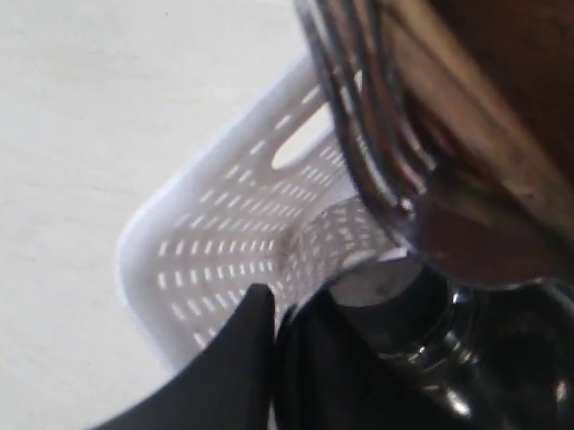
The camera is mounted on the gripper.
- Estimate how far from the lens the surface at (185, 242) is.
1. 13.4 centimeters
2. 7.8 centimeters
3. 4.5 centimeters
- 1. 13.4 centimeters
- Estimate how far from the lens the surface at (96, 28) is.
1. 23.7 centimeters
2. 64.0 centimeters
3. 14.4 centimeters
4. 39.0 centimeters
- 1. 23.7 centimeters
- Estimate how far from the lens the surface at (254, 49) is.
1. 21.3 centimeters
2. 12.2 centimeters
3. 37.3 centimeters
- 1. 21.3 centimeters
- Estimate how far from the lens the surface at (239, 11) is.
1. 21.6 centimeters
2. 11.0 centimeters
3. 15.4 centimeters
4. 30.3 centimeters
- 1. 21.6 centimeters
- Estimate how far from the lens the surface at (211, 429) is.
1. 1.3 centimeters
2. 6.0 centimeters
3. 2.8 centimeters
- 2. 6.0 centimeters
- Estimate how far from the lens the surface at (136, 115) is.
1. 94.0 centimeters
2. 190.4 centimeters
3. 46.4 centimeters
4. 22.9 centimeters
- 4. 22.9 centimeters
